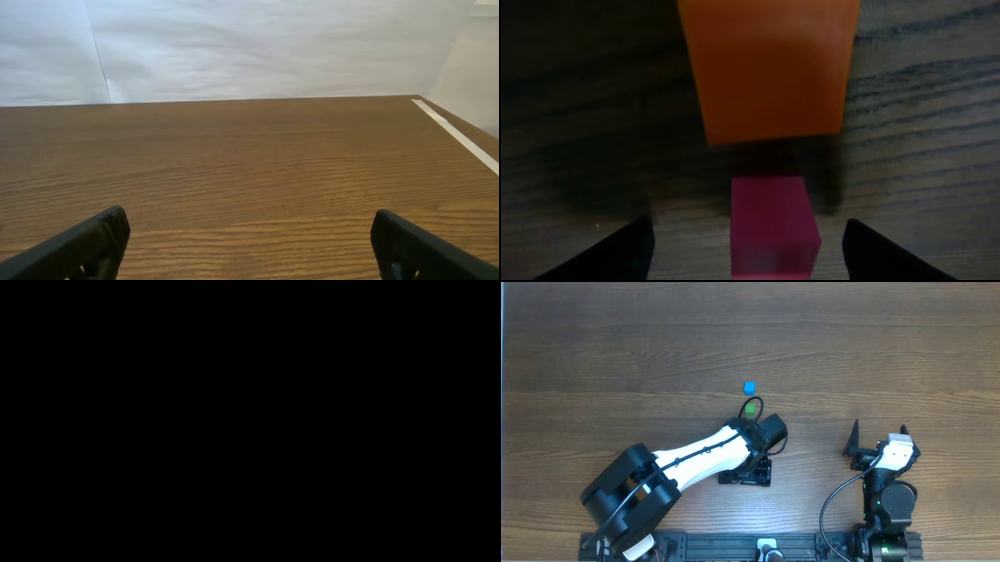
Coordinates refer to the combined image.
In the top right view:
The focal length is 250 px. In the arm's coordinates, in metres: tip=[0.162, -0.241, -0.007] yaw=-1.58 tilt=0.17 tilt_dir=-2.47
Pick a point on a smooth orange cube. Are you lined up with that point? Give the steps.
Smooth orange cube: at (769, 70)
Going straight down, the gripper lands at: (744, 216)
Error right in the picture ≈ 0.005 m
Error up in the picture ≈ 0.070 m
Picture right, in the arm's axes = (cos(yaw), sin(yaw)) = (cos(-1.58), sin(-1.58)) = (-0.009, -1.000)
Picture up, in the arm's axes = (-sin(yaw), cos(yaw)) = (1.000, -0.009)
Move = error right * picture right + error up * picture up = 0.005 * (-0.009, -1.000) + 0.070 * (1.000, -0.009) = (0.070, -0.006) m
Goal = tip + move = (0.162, -0.241) + (0.070, -0.006) = (0.232, -0.247) m
Distance to move = sqrt(0.070^2 + (-0.006)^2) = 0.070 m
Lined up (within 0.02 m)? 0.070 >= 0.02, so no
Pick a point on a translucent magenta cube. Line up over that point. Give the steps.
Translucent magenta cube: at (773, 222)
Going straight down, the gripper lands at: (744, 216)
Error right in the picture ≈ 0.009 m
Error up in the picture ≈ 0.023 m, ignoring height (the point only appears below the landing spot because of the viewpoint)
Picture right, in the arm's axes = (cos(yaw), sin(yaw)) = (cos(-1.58), sin(-1.58)) = (-0.009, -1.000)
Picture up, in the arm's axes = (-sin(yaw), cos(yaw)) = (1.000, -0.009)
Move = error right * picture right + error up * picture up = 0.009 * (-0.009, -1.000) + 0.023 * (1.000, -0.009) = (0.023, -0.009) m
Goal = tip + move = (0.162, -0.241) + (0.023, -0.009) = (0.185, -0.250) m
Distance to move = sqrt(0.023^2 + (-0.009)^2) = 0.025 m
Lined up to begin with (within 0.02 m)? 0.025 >= 0.02, so no
